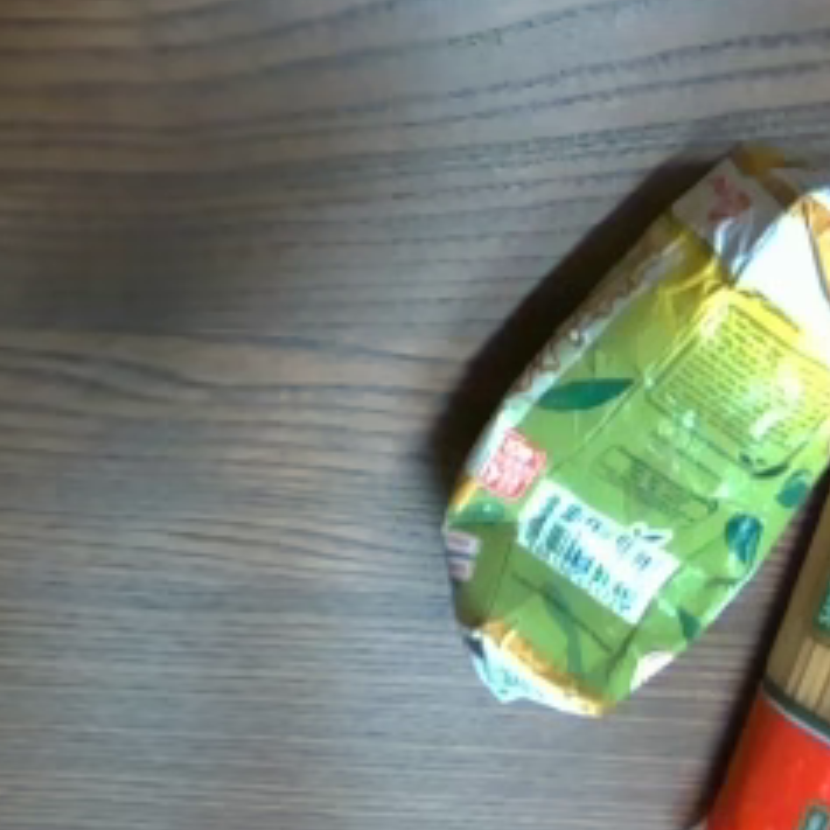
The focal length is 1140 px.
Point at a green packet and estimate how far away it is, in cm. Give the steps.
Position in the image: (681, 411)
Edges: (558, 336), (788, 520)
Size in pixels = √((788 − 558)² + (520 − 336)²) = 295 px
Actual size ≈ 6.4 cm
Depth = focal length × actual size / size in pixels = 1140 × 6.4 / 295 = 24.7 cm
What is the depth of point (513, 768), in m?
0.331
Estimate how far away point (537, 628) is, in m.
0.264
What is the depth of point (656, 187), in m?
0.274
